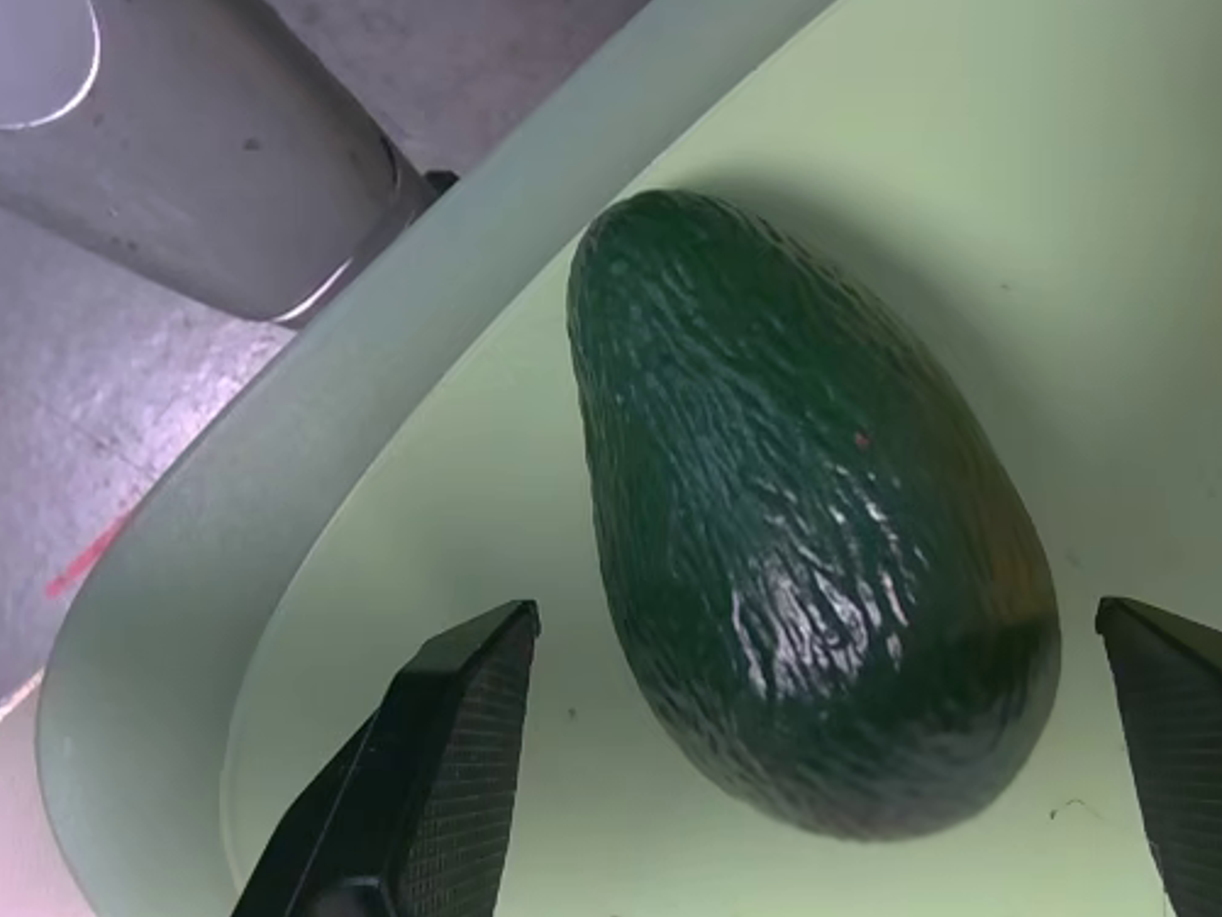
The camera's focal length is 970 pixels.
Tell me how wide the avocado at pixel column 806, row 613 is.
5.6 centimeters
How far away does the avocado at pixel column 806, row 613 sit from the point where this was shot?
11.8 centimeters
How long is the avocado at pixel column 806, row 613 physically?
9.9 centimeters
